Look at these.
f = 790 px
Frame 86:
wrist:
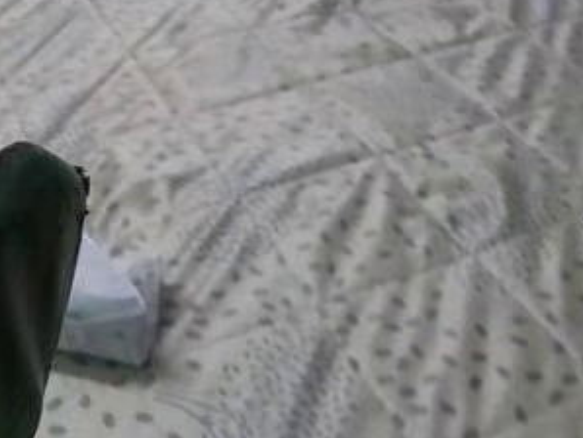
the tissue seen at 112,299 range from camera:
37.8 centimeters
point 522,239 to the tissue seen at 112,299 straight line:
23.8 centimeters
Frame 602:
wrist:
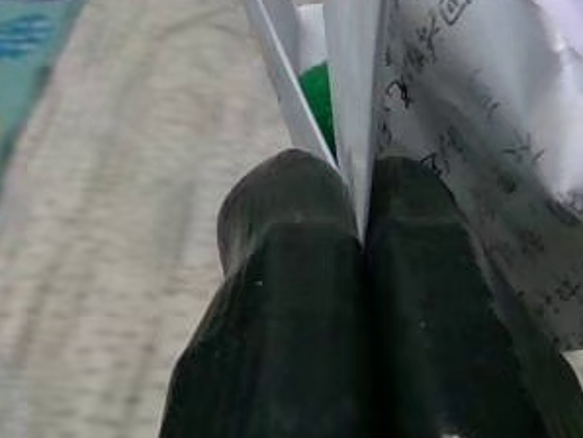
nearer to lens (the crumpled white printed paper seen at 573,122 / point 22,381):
the crumpled white printed paper seen at 573,122
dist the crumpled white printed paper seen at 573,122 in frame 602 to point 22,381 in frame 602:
47.5 centimeters
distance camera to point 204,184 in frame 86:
50.3 centimeters
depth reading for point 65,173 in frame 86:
9.4 centimeters
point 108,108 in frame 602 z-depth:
70.9 centimeters
